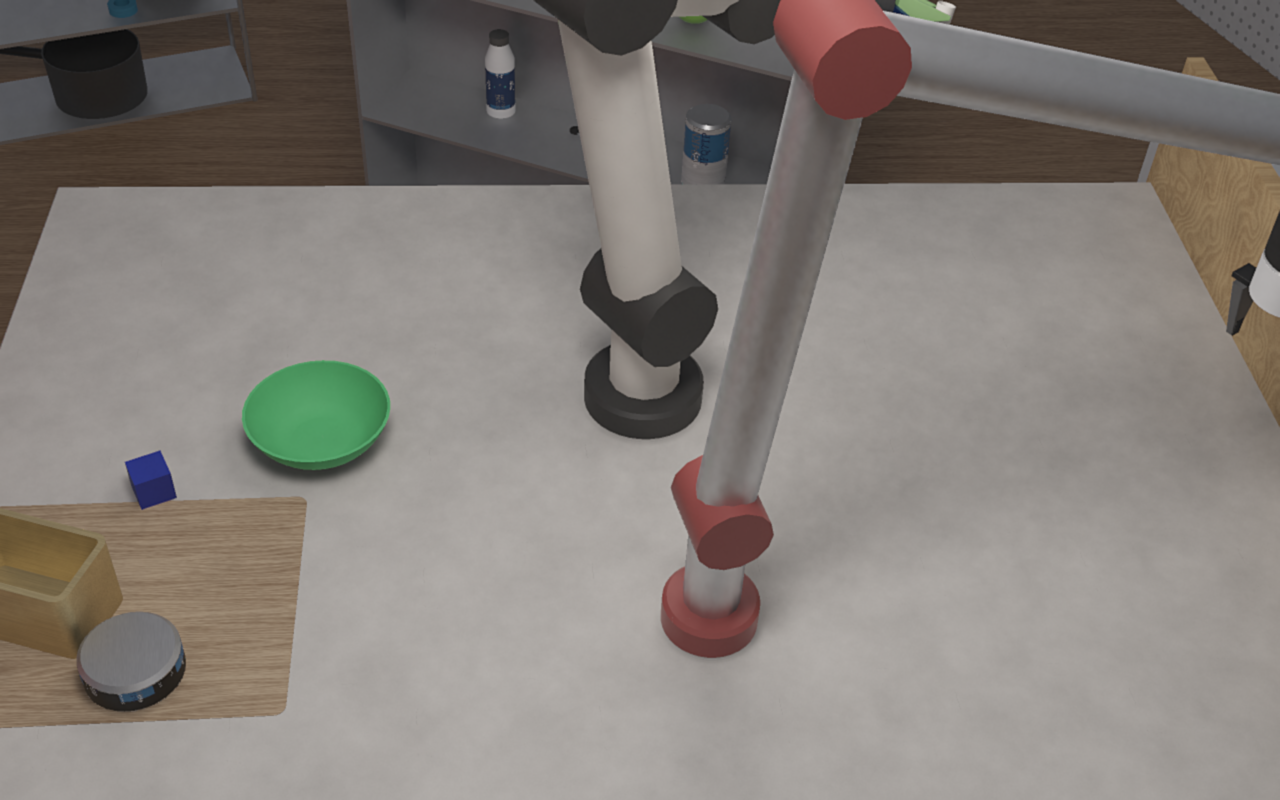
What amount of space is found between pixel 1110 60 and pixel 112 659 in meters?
0.916

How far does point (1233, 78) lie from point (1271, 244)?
2541 millimetres

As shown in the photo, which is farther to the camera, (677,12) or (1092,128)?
(677,12)

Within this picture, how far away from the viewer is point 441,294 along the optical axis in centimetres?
167.3

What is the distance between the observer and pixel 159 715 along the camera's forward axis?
1.261 meters

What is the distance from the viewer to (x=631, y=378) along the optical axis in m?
1.497

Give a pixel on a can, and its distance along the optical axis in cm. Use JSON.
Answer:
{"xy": [131, 661], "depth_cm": 125.7}

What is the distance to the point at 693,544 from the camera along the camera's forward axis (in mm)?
1231

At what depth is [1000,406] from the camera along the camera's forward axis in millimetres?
1578

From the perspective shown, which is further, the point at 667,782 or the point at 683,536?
the point at 683,536

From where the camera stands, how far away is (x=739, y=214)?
5.915 ft

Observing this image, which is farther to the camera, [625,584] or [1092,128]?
[625,584]

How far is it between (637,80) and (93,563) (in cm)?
61.4

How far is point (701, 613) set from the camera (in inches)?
51.67

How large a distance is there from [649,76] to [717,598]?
1.459 feet

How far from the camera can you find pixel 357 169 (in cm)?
312.8

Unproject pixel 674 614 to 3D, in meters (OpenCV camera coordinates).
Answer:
(0.030, 0.188, 1.317)

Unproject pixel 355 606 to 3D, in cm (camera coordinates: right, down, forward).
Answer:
(-25.6, 18.6, 135.3)
